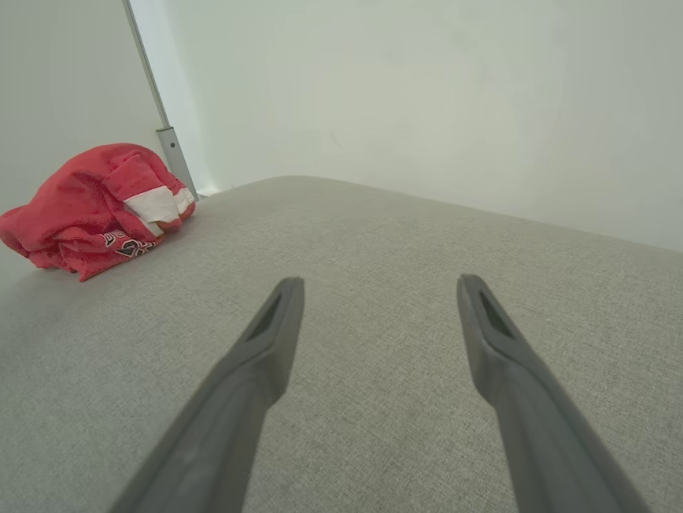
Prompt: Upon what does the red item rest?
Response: On a grey surface

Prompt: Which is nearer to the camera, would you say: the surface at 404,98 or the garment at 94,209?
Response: the garment at 94,209

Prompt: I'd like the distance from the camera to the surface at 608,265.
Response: ~28.2 cm

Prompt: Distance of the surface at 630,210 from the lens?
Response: ~44.0 cm

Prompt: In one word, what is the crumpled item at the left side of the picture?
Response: Garment

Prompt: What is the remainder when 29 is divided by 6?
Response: The remainder is 5.

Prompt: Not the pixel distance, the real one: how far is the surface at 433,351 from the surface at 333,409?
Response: ~6.9 cm

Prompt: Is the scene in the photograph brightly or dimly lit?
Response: Brightly lit

